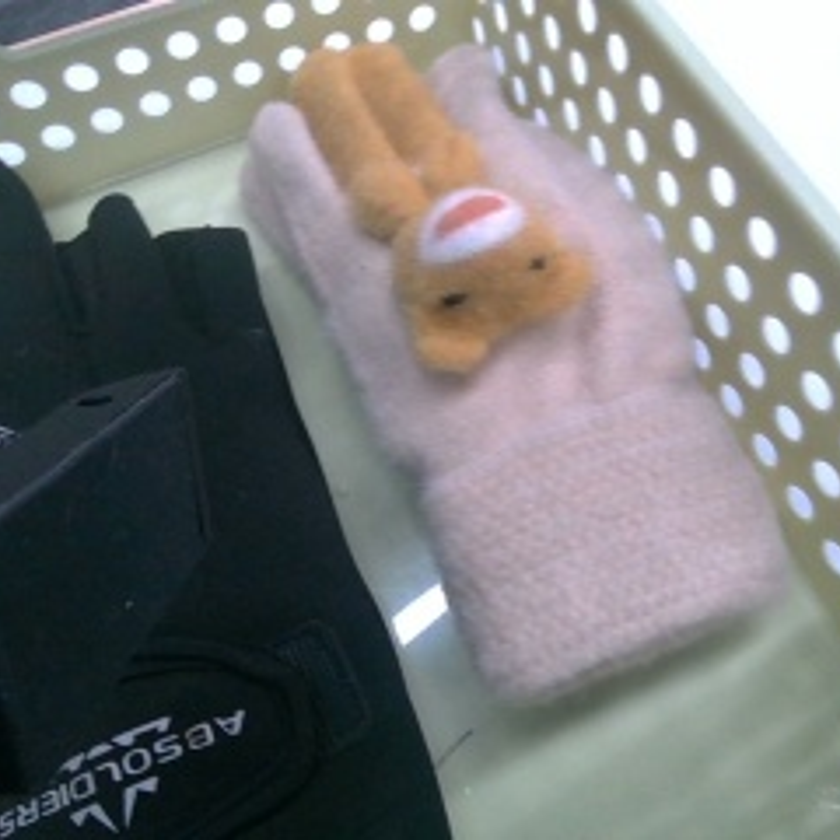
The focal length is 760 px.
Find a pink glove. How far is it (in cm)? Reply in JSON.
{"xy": [593, 498], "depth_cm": 15.9}
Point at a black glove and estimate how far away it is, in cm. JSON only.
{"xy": [260, 743], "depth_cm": 14.1}
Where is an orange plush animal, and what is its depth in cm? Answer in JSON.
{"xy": [491, 274], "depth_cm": 15.9}
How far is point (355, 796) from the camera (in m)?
0.14
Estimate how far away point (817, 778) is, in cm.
17.3
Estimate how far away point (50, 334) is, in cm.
18.2
